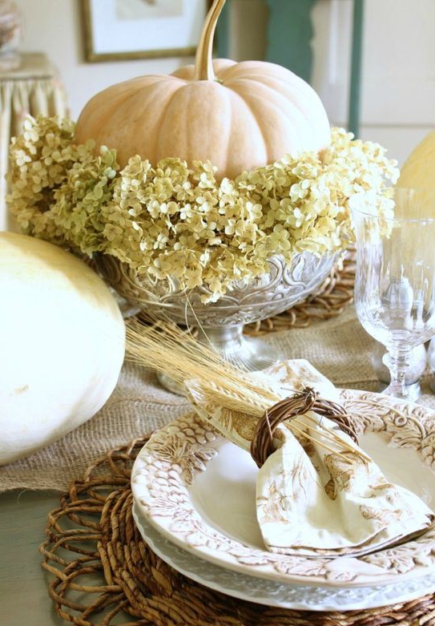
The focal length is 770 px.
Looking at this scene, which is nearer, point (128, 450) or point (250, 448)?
point (250, 448)

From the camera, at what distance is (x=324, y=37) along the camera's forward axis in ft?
8.80

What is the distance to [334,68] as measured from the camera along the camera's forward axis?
273cm

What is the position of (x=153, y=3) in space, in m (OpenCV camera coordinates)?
(-0.23, -1.12, 2.77)

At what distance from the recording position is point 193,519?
59 centimetres

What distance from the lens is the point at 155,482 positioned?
2.05 ft

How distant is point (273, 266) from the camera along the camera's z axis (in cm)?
85

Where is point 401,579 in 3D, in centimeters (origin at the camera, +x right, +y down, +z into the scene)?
(12, 17, 50)

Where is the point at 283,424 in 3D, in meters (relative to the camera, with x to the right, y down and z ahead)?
(0.05, 0.09, 0.64)

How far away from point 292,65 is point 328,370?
1918 millimetres

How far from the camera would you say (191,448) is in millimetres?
696

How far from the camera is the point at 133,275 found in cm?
88

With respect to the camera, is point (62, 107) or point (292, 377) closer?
point (292, 377)

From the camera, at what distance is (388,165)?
3.12 ft

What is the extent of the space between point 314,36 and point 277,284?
204 cm

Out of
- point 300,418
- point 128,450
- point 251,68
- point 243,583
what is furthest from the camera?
point 251,68

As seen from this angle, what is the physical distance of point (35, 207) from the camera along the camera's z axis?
96 centimetres

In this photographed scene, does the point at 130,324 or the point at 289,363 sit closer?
the point at 289,363

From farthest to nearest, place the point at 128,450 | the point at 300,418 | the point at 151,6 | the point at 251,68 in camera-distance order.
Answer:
1. the point at 151,6
2. the point at 251,68
3. the point at 128,450
4. the point at 300,418

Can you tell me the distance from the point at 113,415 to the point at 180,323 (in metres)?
0.15

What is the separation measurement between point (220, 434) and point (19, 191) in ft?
1.43

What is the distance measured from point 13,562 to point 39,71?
1.95 m

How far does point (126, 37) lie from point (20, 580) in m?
2.48
